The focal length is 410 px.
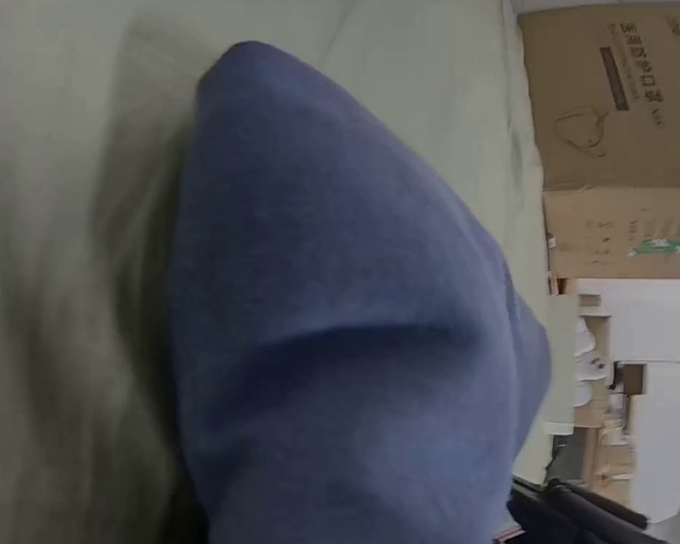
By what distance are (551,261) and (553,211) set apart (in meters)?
0.259

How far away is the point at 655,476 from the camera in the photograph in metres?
2.106

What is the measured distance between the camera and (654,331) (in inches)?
94.81

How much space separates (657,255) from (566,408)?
52.8cm

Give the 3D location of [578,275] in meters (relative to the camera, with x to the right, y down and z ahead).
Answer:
(0.707, -0.015, 1.110)

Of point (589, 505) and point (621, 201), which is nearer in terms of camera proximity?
point (589, 505)

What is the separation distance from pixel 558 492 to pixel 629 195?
30.41 inches

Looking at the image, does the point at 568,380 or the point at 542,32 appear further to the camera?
the point at 542,32

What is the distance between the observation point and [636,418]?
2353 millimetres

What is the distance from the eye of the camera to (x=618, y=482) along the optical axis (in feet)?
6.214

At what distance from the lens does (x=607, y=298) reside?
2637 millimetres

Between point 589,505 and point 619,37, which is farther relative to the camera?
point 619,37

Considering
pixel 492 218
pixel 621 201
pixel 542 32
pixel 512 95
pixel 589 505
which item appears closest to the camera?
pixel 589 505

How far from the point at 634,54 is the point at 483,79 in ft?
2.765

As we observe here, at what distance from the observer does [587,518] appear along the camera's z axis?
0.453 feet

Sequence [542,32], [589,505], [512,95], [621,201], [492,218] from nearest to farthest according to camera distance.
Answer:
[589,505]
[492,218]
[512,95]
[621,201]
[542,32]

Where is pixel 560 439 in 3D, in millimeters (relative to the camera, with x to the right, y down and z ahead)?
(596, 429, 940)

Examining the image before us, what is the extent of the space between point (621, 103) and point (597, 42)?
0.215 meters

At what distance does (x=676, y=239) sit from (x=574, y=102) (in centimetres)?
40.2

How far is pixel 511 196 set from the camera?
1.096 feet

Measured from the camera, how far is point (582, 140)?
759mm

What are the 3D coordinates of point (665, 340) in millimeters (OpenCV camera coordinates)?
(2329, 377, 2347)

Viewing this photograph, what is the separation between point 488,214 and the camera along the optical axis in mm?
264
